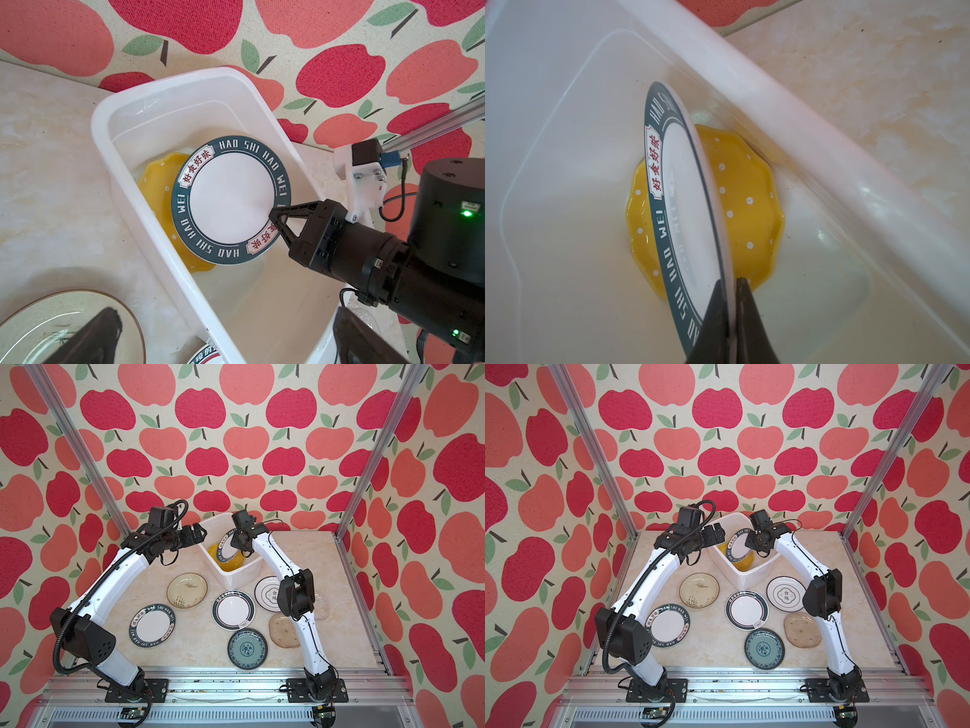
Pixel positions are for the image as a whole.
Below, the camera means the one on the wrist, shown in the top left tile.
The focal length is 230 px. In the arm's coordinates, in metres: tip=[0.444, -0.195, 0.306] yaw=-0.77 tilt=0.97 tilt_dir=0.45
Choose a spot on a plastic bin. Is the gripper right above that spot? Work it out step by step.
Plastic bin: pixel (101, 129)
Spot straight below the gripper: (131, 303)
Gap right in the image ≈ -0.069 m
Gap up in the image ≈ 0.140 m
Image right, in the arm's axes = (cos(yaw), sin(yaw)) = (cos(-0.77), sin(-0.77)) = (0.718, -0.696)
Image up, in the arm's axes = (-sin(yaw), cos(yaw)) = (0.696, 0.718)
Move = gap right × image right + gap up × image up = -0.069 × (0.718, -0.696) + 0.140 × (0.696, 0.718) = (0.048, 0.149) m
New position = tip + move = (0.444, -0.195) + (0.048, 0.149) = (0.492, -0.046) m
Length of the move = √(0.048² + 0.149²) = 0.157 m
Lined up (within 0.02 m)? 0.157 ≥ 0.02, so no
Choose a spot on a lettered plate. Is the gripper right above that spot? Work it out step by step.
Lettered plate: pixel (229, 202)
Spot straight below the gripper: (131, 303)
Gap right in the image ≈ 0.094 m
Gap up in the image ≈ 0.117 m
Image right, in the arm's axes = (cos(yaw), sin(yaw)) = (cos(-0.77), sin(-0.77)) = (0.718, -0.696)
Image up, in the arm's axes = (-sin(yaw), cos(yaw)) = (0.696, 0.718)
Move = gap right × image right + gap up × image up = 0.094 × (0.718, -0.696) + 0.117 × (0.696, 0.718) = (0.149, 0.019) m
New position = tip + move = (0.444, -0.195) + (0.149, 0.019) = (0.593, -0.176) m
Length of the move = √(0.149² + 0.019²) = 0.150 m
Lined up (within 0.02 m)? 0.150 ≥ 0.02, so no
